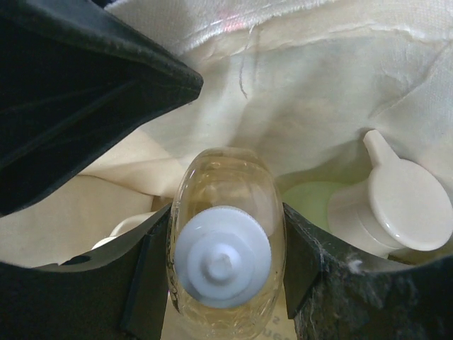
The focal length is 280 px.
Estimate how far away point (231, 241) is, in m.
0.083
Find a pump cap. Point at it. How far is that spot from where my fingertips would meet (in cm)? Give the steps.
Where the fingertips would meet: pixel (227, 207), depth ≈ 14.9 cm
Pump cap: pixel (222, 251), depth ≈ 8.2 cm
Ahead = object depth - fingertip depth = 8.2 - 14.9 = -6.7 cm
Right of the fingertips ≈ -0.1 cm
Down from the fingertips ≈ 0.4 cm
Total distance = √(ahead² + right² + down²) = √((-6.7)² + (-0.1)² + 0.4²) = 6.7 cm
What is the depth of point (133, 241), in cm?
9.1
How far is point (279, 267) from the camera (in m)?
0.117
